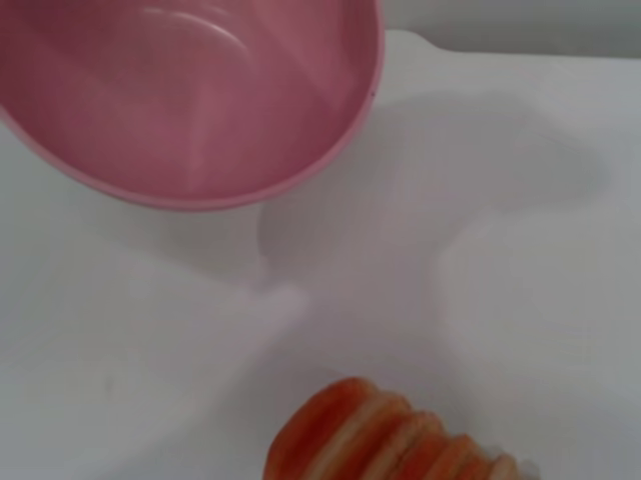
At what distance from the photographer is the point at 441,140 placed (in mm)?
357

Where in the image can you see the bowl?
(190,89)

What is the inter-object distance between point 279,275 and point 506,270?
0.382ft

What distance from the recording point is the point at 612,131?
334 mm

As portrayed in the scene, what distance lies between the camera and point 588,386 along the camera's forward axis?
10.33 inches

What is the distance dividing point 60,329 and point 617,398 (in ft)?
0.904

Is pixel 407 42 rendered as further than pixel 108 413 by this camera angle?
Yes

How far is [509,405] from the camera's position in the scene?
0.265m

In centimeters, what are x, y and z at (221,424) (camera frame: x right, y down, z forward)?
(-4.9, 8.5, 28.3)

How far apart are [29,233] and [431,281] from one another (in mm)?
246

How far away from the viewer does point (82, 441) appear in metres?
0.290

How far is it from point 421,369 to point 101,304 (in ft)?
0.580

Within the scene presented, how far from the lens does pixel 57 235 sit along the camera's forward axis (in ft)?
1.211

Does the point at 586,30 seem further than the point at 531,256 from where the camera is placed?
Yes

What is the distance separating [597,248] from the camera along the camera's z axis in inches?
11.72

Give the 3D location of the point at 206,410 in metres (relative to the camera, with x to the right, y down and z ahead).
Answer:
(-0.057, 0.080, 0.289)

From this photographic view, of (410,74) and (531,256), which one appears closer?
(531,256)

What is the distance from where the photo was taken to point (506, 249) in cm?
30.9
